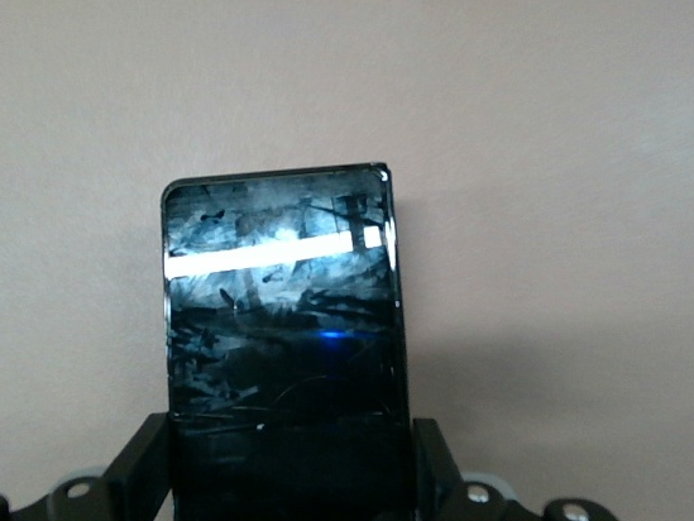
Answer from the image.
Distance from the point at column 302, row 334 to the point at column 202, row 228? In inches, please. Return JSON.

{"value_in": 1.7}

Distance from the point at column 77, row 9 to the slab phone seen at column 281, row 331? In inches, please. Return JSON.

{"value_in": 6.3}

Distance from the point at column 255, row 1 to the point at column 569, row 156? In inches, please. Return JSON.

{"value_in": 5.5}

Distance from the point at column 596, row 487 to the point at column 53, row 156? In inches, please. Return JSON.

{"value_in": 9.6}

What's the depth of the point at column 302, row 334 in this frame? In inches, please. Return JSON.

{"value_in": 5.6}

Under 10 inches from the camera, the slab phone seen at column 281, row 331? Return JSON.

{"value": true}

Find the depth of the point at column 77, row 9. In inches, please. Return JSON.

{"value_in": 7.6}

